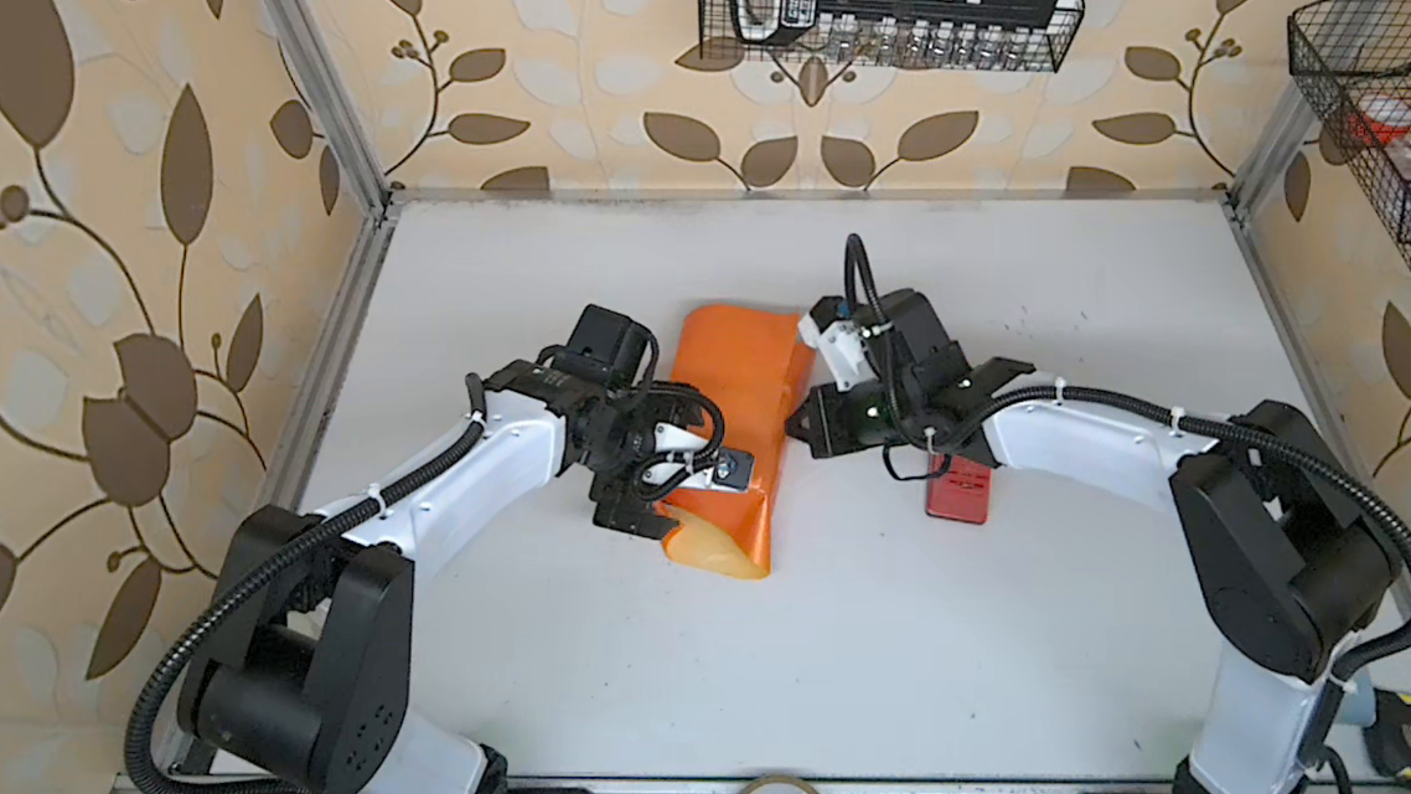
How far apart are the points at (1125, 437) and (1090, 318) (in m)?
0.553
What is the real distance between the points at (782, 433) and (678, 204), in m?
0.426
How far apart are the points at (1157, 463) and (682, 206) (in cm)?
79.2
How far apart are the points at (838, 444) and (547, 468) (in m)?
0.291
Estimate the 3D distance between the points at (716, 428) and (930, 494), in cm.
28.5
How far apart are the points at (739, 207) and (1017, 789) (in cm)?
73.9
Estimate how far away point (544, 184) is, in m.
1.248
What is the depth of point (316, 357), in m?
1.126
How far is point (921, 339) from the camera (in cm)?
74.5
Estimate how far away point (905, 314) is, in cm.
74.1
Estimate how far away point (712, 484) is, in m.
0.764
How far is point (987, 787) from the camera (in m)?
0.779
